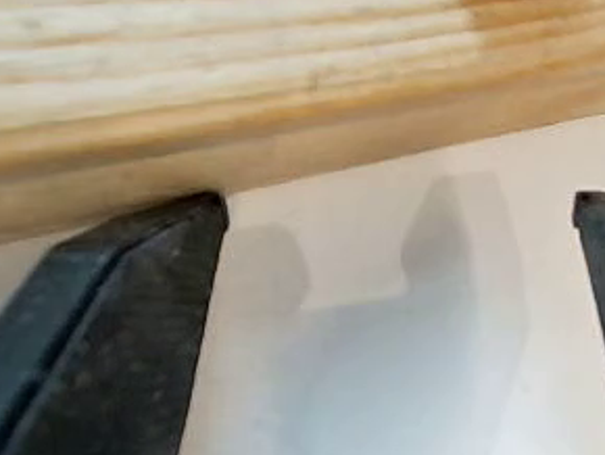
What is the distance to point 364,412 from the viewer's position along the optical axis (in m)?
0.102

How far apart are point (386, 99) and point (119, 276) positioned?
4.0 centimetres

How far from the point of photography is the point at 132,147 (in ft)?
0.258

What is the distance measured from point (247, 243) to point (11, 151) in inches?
1.56

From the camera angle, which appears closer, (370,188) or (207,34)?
(207,34)

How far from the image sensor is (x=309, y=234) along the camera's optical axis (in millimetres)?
108

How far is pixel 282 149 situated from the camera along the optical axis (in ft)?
0.304

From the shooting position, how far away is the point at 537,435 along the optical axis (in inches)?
4.20

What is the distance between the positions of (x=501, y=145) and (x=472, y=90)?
32mm

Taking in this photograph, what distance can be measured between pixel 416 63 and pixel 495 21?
0.054 ft

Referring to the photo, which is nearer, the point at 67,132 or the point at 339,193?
the point at 67,132

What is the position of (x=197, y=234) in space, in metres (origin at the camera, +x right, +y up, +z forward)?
(-0.014, -0.001, 0.093)

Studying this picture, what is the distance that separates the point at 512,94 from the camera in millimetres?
100

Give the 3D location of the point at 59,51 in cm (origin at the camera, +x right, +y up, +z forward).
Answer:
(-2.7, 2.0, 7.7)

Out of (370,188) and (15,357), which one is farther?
(370,188)

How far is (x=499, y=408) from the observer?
107mm

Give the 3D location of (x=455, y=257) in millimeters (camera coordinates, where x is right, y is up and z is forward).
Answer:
(28, -6, 113)

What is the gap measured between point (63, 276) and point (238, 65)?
0.101 ft

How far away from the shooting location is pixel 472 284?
0.112m

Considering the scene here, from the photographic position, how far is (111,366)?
73mm

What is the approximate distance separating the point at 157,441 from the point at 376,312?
0.130 feet
